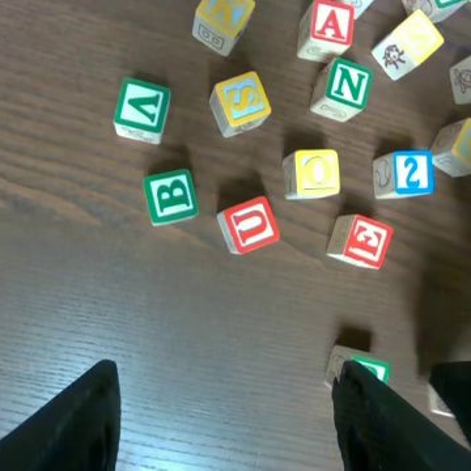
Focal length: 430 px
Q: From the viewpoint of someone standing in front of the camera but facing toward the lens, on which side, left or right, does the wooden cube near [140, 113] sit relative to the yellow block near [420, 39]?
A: right
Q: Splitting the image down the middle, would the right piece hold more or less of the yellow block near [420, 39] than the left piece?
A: more
